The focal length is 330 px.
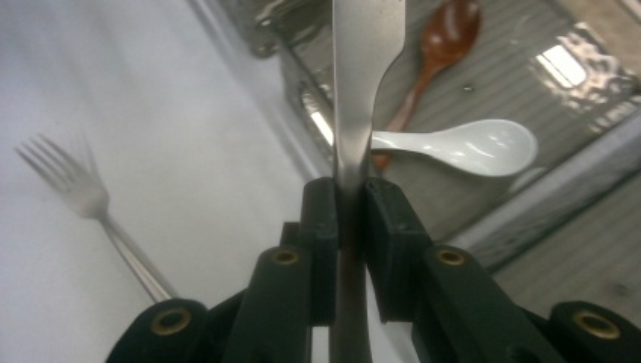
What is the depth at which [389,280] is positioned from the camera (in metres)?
0.073

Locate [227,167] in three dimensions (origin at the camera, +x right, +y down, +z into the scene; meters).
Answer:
(-0.067, -0.011, 0.240)

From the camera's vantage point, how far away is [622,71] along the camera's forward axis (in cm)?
27.4

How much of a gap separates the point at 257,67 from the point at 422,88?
130 mm

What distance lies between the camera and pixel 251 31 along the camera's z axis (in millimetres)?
243

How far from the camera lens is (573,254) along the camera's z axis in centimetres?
22.8

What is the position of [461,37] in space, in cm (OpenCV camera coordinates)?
(10.9, -11.1, 25.2)

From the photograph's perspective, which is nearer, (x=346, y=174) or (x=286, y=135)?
(x=346, y=174)

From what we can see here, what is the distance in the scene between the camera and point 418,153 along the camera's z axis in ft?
0.763

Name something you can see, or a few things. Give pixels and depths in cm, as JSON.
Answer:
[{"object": "white spoon", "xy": [470, 147], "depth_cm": 23.1}, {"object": "brown wooden spoon", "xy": [440, 46], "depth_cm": 25.1}, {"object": "metal utensil", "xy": [363, 68], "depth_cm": 9.4}]

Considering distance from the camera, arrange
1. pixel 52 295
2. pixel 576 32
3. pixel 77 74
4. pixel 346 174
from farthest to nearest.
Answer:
pixel 576 32 → pixel 77 74 → pixel 52 295 → pixel 346 174

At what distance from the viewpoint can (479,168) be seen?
0.226m

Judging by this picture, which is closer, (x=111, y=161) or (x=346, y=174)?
(x=346, y=174)

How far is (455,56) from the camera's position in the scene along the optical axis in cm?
25.3

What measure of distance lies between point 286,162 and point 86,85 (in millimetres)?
168

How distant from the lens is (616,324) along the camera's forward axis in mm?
53

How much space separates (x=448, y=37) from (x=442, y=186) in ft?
0.380

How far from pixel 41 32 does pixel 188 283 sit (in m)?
0.239
